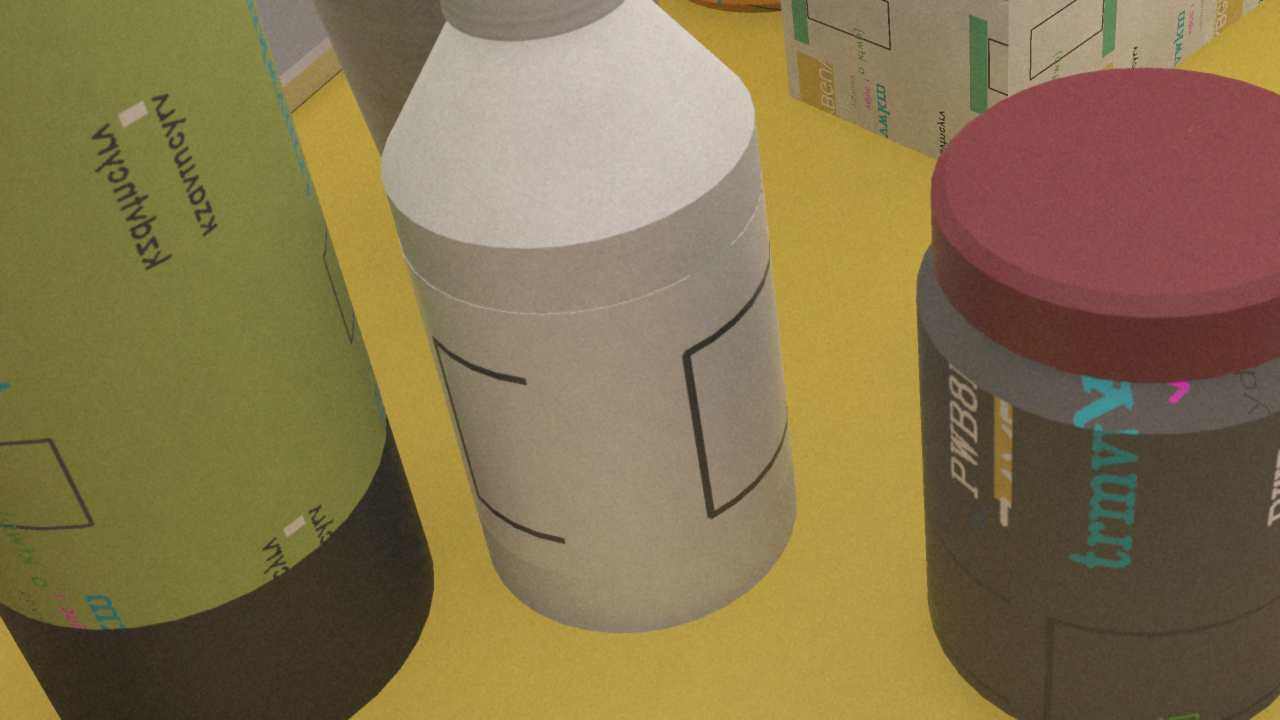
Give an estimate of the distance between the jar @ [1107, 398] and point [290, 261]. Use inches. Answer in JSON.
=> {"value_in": 4.8}
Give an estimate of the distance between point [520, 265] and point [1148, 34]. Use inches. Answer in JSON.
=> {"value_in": 8.6}
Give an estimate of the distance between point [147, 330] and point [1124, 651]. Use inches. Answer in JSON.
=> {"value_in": 5.9}
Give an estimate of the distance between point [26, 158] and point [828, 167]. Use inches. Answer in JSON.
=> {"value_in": 9.2}
